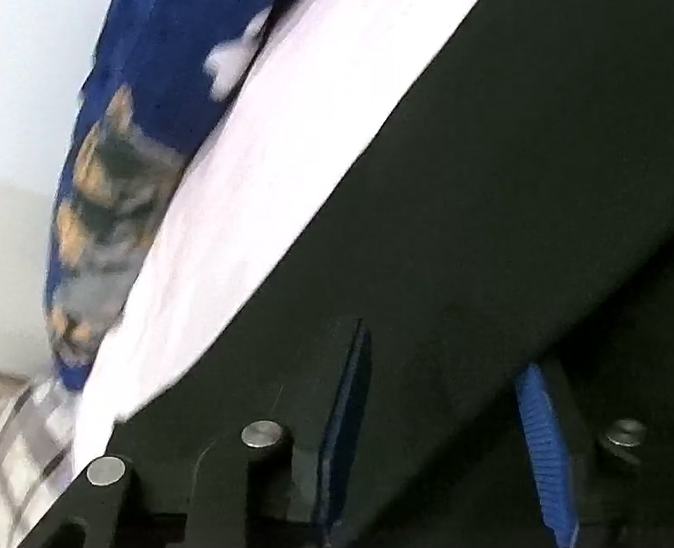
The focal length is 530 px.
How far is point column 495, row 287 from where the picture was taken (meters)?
Around 0.13 m.
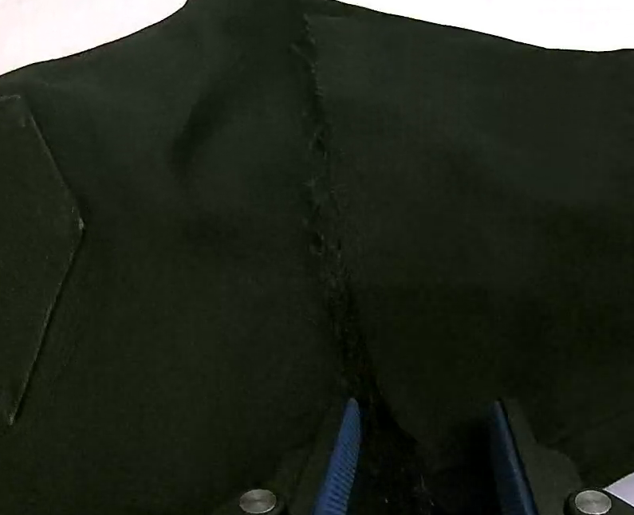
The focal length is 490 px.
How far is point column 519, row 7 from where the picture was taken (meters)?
Around 0.28 m.
